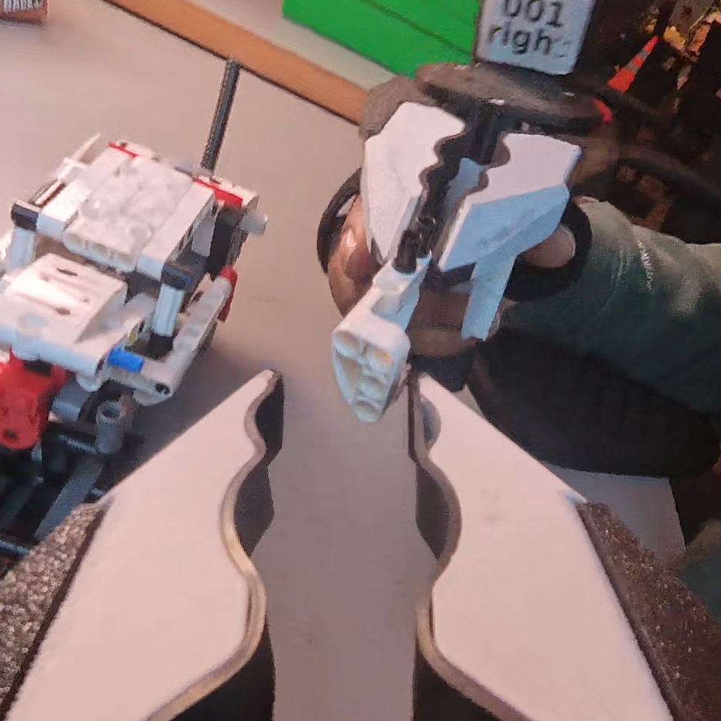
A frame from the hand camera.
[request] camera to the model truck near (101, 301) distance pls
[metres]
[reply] about 0.183 m
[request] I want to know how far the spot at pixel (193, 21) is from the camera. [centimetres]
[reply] about 65.7 cm
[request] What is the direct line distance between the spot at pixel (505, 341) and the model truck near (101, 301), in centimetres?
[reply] about 27.2 cm
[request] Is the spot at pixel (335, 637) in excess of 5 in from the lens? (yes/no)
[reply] yes
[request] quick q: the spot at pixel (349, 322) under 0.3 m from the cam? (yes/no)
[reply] yes
